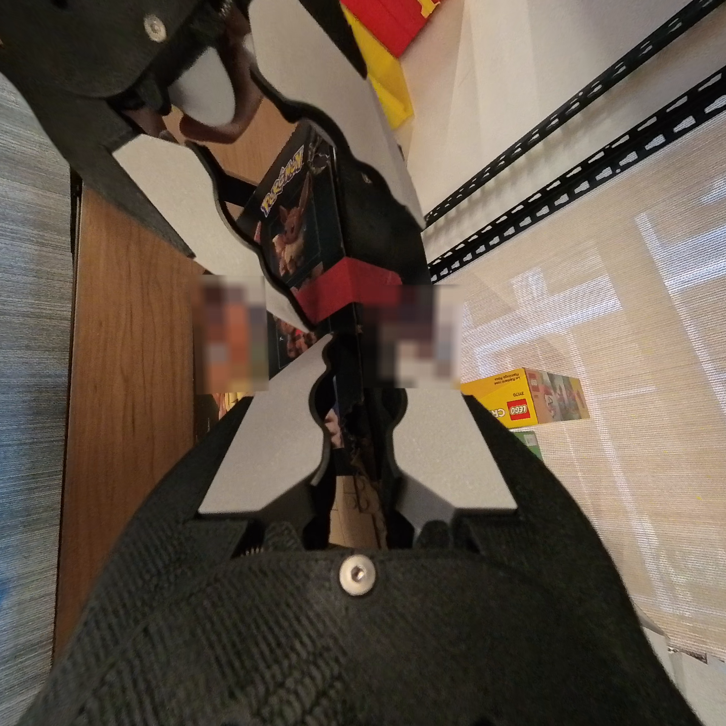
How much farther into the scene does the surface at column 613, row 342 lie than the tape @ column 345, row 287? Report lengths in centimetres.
31.3
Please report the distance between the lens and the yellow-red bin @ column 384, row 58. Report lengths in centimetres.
78.3
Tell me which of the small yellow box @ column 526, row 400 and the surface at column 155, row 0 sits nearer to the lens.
surface at column 155, row 0
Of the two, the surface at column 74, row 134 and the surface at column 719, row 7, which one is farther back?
surface at column 719, row 7
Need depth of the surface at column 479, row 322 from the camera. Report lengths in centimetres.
62.9
